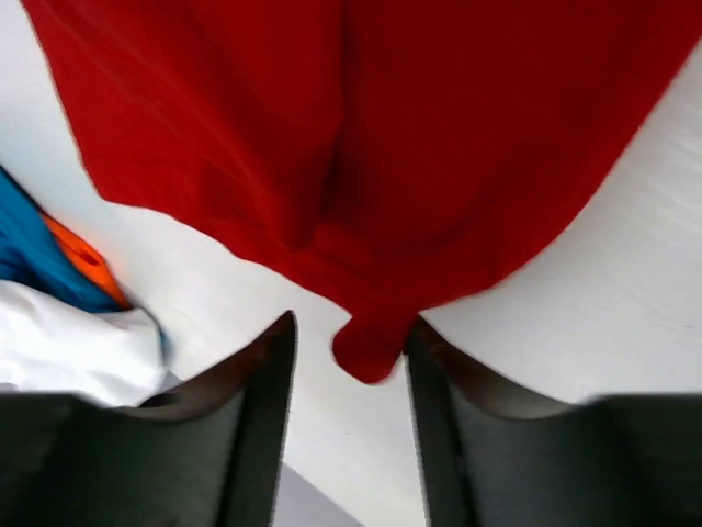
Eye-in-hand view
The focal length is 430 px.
line length the surface at x=255, y=161 to the surface at x=218, y=379 ... 6.4 centimeters.
farther object (the surface at x=331, y=317 | the surface at x=326, y=437) ... The surface at x=326, y=437.
the surface at x=261, y=503 distance from viewpoint ... 9.4 centimeters.
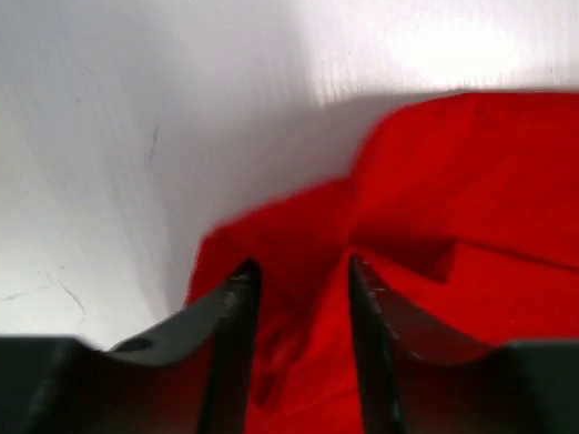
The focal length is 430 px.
line length the surface at x=559, y=197 to the surface at x=409, y=152 ... 7.4 centimeters.
the surface at x=526, y=73 distance from viewpoint ... 17.5 centimeters.
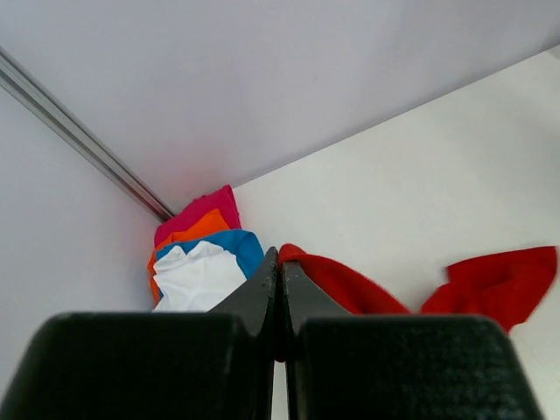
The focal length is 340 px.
line length the surface at x=54, y=38 to the surface at x=208, y=57 ... 21.8 centimeters.
the surface at x=355, y=185 distance from viewpoint ... 70.4 centimeters.
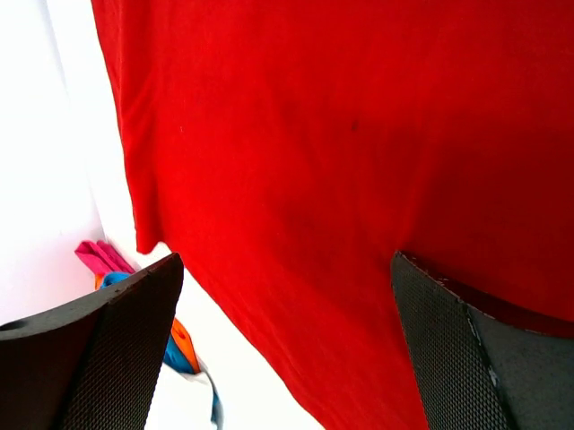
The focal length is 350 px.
line length the surface at x=45, y=63 to the surface at x=37, y=397 ... 57.2 centimeters.
the surface at x=45, y=63 distance from viewpoint ... 48.5 centimeters.
